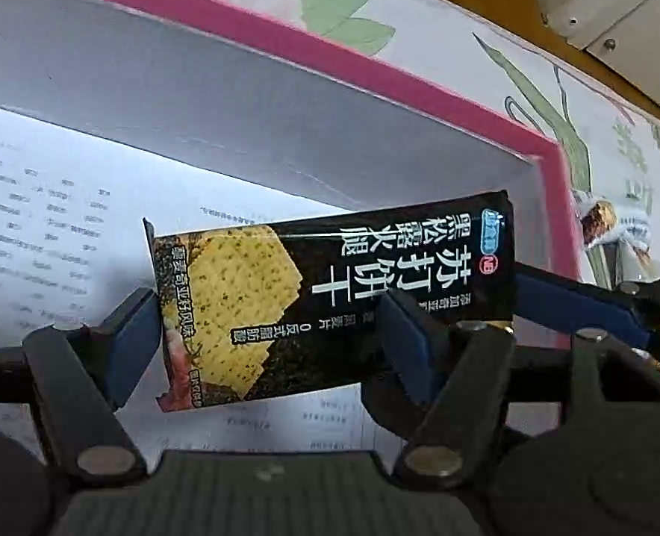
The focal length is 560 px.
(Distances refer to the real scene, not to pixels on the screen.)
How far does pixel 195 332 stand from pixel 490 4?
4.223 ft

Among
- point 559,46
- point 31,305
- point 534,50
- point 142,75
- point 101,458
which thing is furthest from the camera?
point 559,46

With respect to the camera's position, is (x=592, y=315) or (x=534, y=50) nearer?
(x=592, y=315)

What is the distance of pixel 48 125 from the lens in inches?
8.74

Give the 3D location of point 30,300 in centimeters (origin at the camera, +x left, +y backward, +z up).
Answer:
(12.1, -20.5, -1.7)

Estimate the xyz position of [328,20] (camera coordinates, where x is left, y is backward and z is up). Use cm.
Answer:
(-0.1, -32.5, 15.4)

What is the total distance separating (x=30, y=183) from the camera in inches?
8.43

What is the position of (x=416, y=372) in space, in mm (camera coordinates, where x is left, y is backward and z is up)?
(-19, -116, -22)

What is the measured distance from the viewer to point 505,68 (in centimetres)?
39.9

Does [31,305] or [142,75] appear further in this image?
[31,305]

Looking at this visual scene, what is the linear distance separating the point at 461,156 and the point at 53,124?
0.180 meters

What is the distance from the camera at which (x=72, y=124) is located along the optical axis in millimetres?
220

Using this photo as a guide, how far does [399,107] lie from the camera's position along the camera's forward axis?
19.4 cm

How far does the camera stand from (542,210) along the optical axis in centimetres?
22.4

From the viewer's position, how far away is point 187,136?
0.224m

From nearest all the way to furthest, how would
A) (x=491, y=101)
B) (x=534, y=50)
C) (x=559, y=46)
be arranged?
1. (x=491, y=101)
2. (x=534, y=50)
3. (x=559, y=46)

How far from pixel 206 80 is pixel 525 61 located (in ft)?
1.089

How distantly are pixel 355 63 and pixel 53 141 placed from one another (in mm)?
141

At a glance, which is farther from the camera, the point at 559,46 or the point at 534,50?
the point at 559,46

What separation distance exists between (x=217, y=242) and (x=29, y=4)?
3.99 inches

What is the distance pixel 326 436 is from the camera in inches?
9.99

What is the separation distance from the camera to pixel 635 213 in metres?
0.379

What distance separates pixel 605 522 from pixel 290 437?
204 mm
